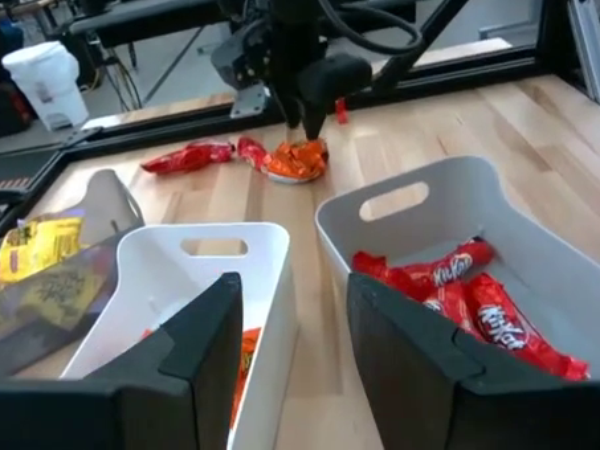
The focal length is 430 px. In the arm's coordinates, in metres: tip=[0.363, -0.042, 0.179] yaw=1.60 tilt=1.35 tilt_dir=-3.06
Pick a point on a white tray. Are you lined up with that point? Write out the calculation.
White tray: at (166, 275)
Spot straight below the gripper: below the image
Gap right in the image ≈ -0.117 m
Gap up in the image ≈ 0.191 m
Image right, in the arm's axes = (cos(yaw), sin(yaw)) = (cos(1.60), sin(1.60)) = (-0.029, 1.000)
Image up, in the arm's axes = (-sin(yaw), cos(yaw)) = (-1.000, -0.029)
Move = gap right · image right + gap up · image up = -0.117 · (-0.029, 1.000) + 0.191 · (-1.000, -0.029) = (-0.188, -0.123) m
New position = tip + move = (0.363, -0.042) + (-0.188, -0.123) = (0.175, -0.165) m
Distance to move = √((-0.188)² + (-0.123)²) = 0.225 m
Lined up (within 0.02 m)? 0.225 ≥ 0.02, so no
